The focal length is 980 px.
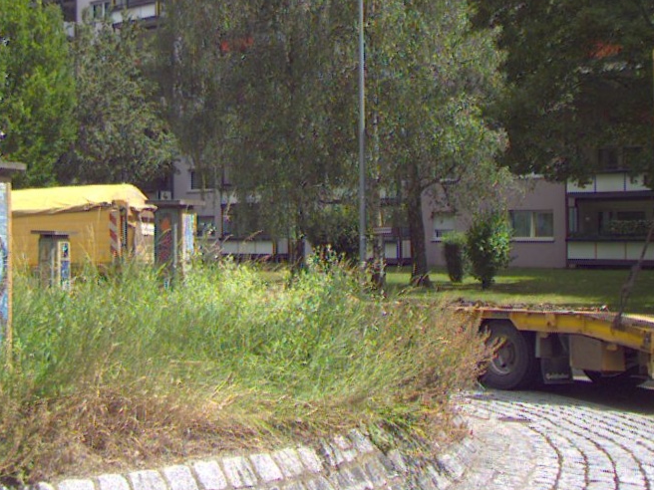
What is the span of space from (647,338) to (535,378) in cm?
174

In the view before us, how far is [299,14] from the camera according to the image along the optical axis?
27620 millimetres

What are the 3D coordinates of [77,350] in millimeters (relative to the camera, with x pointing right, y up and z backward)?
(-1107, -451, -4241)

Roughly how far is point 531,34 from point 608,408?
12.4 m

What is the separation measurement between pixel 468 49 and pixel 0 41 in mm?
14420

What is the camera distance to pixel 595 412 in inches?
370

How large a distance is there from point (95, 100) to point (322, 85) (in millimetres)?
28001

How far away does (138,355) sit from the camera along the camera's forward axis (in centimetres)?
460

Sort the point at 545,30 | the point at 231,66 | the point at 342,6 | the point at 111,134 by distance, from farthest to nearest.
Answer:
the point at 111,134
the point at 231,66
the point at 342,6
the point at 545,30

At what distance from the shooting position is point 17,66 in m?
25.1

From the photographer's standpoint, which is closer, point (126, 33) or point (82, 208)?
point (82, 208)

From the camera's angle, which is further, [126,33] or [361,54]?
[126,33]

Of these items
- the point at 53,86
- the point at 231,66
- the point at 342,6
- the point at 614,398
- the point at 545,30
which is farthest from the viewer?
the point at 231,66

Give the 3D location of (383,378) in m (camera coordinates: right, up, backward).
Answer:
(0.32, -0.78, -6.14)

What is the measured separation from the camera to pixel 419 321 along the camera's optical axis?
7.38 meters

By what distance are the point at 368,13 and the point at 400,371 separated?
19308 millimetres

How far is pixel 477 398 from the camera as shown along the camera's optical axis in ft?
32.1

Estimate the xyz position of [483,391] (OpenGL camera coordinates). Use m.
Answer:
(1.56, -1.46, -10.61)

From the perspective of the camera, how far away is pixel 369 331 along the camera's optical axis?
22.4 feet

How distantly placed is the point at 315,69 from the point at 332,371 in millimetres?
19886

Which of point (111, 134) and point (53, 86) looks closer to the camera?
point (53, 86)

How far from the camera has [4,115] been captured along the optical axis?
22825mm

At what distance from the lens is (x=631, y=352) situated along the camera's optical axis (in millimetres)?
10724
